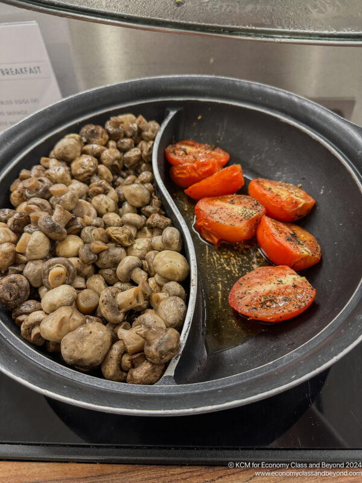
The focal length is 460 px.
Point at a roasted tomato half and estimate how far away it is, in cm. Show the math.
Pixel: (271, 294)
Opposite edges: (228, 296), (315, 291)
Size in pixels = √((315 − 228)² + (296 − 291)²) = 87 px
Actual size ≈ 6.5 cm
Distance from the camera = focal length × actual size / size in pixels = 460 × 6.5 / 87 = 34.4 cm
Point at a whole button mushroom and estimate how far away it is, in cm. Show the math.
Pixel: (86, 345)
Opposite edges: (63, 358), (108, 332)
Size in pixels = √((108 − 63)² + (358 − 332)²) = 52 px
Actual size ≈ 3.3 cm
Distance from the camera = focal length × actual size / size in pixels = 460 × 3.3 / 52 = 29.2 cm
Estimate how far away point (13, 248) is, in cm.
33.7
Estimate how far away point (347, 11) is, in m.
0.26
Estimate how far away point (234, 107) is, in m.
0.45
